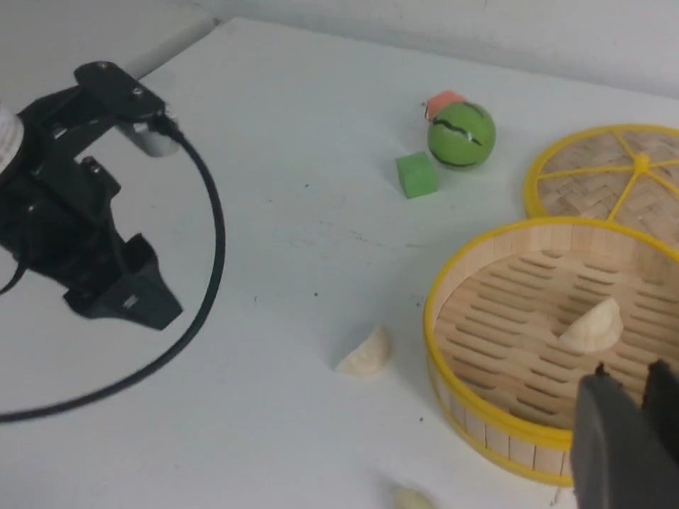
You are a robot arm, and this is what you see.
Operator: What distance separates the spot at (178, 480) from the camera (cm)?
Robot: 51.8 centimeters.
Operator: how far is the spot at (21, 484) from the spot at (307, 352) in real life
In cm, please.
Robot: 25.7 centimeters.
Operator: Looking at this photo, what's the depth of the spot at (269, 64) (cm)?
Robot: 101.1 centimeters.
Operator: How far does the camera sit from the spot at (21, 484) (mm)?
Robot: 544 millimeters.
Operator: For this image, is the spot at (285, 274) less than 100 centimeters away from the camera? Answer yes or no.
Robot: Yes.
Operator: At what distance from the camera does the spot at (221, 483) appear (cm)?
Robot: 50.8 centimeters.
